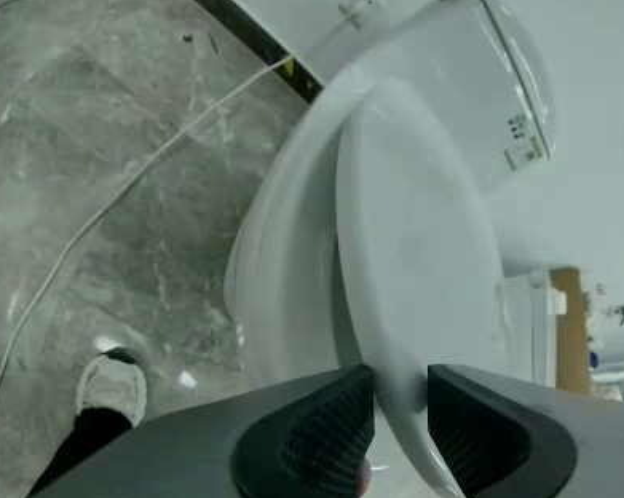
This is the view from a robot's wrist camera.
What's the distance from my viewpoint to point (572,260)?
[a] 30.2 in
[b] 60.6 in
[a]
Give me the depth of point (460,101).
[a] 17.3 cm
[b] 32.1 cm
[b]
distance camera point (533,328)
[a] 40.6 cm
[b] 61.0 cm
[b]
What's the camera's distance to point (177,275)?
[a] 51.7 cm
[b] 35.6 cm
[a]
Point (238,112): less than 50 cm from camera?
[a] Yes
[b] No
[b]
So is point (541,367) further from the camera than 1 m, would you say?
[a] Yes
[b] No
[b]
